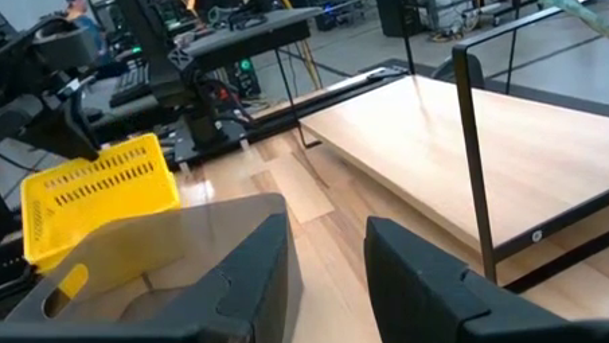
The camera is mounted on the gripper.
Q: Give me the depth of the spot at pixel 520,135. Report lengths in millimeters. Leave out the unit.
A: 417
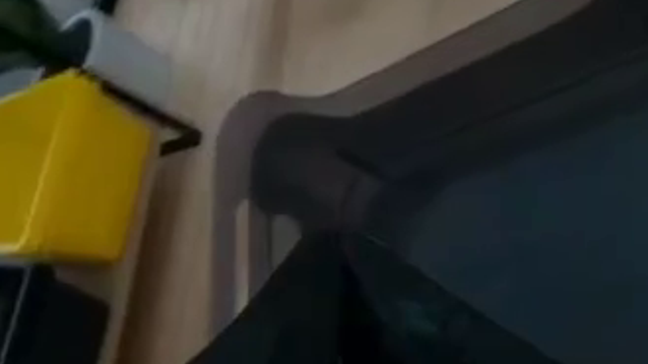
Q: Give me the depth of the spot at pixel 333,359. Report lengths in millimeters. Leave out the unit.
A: 66
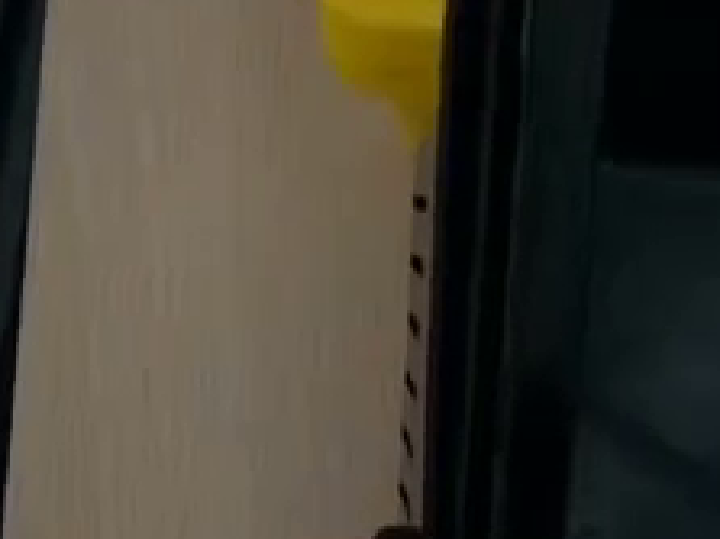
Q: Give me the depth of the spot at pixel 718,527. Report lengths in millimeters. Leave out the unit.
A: 144
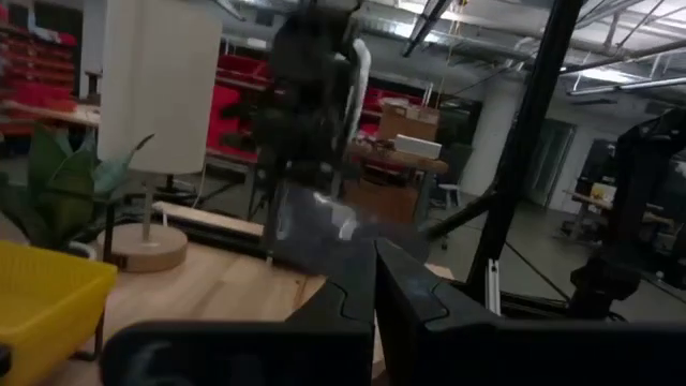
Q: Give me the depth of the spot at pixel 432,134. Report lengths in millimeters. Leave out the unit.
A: 2613
